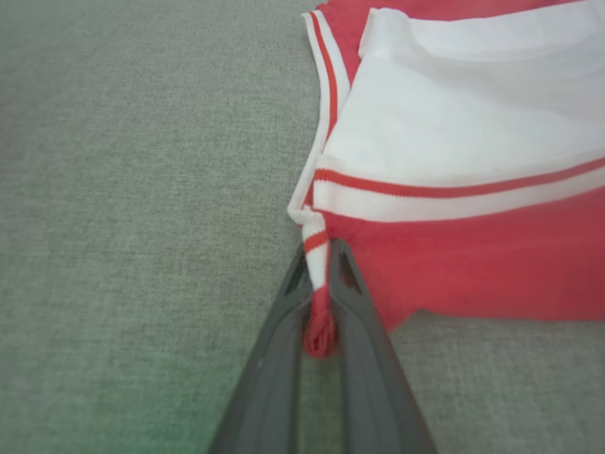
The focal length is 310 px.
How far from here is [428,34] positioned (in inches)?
6.46

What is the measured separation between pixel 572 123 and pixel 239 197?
15.8 centimetres

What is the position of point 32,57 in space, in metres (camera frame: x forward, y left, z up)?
(0.157, 0.139, 0.087)

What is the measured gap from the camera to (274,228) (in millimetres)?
108

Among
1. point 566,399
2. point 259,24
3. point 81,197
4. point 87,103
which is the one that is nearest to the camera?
point 566,399

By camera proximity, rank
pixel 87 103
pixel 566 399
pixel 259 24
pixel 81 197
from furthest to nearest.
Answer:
pixel 259 24 > pixel 87 103 > pixel 81 197 > pixel 566 399

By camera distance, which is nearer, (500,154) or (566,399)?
(566,399)

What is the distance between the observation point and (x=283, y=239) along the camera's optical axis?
0.349 feet

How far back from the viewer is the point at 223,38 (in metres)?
0.17

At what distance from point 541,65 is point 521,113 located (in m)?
0.04

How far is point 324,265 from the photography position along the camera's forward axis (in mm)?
90

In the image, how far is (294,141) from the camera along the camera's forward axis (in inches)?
5.06

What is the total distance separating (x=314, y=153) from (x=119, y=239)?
78 millimetres

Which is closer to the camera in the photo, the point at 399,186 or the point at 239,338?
the point at 239,338

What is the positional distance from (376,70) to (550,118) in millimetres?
86

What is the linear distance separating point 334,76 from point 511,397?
0.492 ft

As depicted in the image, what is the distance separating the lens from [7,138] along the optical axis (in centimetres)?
12.7

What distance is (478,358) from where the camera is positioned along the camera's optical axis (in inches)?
3.55

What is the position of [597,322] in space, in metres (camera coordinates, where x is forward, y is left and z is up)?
(0.096, -0.103, -0.033)

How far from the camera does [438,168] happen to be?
0.12m

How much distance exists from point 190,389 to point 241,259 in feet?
0.14

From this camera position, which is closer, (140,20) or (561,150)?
(561,150)

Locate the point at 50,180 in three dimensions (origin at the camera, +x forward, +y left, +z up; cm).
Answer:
(11.7, 9.5, 1.8)
